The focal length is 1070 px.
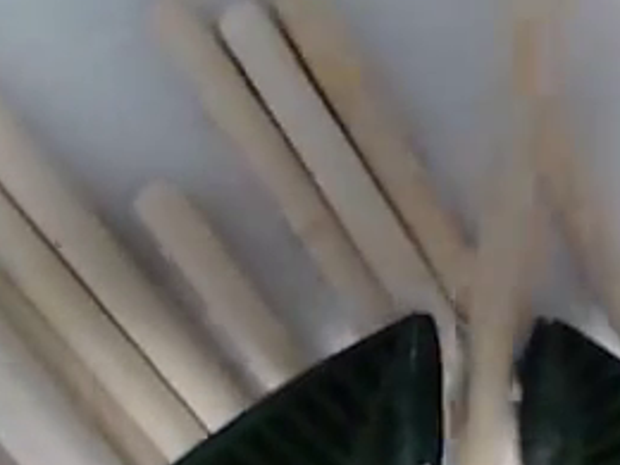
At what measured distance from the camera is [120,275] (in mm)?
133

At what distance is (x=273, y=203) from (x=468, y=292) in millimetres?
26

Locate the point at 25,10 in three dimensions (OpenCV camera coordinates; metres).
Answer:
(-0.032, -0.025, 0.127)

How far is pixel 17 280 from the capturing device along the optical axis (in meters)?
0.134

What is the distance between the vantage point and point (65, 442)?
13.8cm

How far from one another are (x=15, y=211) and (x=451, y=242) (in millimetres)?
51

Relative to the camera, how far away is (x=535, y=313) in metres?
0.130

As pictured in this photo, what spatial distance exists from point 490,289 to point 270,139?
3.2 cm

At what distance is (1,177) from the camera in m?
0.132

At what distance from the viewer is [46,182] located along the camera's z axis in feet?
0.431

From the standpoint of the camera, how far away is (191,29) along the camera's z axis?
0.414 feet

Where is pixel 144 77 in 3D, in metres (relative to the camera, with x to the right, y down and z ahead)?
(-0.019, -0.018, 0.128)

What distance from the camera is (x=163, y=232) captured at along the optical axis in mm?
132

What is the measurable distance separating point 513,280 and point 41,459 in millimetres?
61

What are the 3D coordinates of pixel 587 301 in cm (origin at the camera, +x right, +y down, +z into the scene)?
(3.4, 0.9, 12.9)

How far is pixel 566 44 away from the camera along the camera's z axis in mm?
122

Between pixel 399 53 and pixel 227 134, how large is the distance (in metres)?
0.022

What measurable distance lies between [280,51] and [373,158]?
0.016 metres
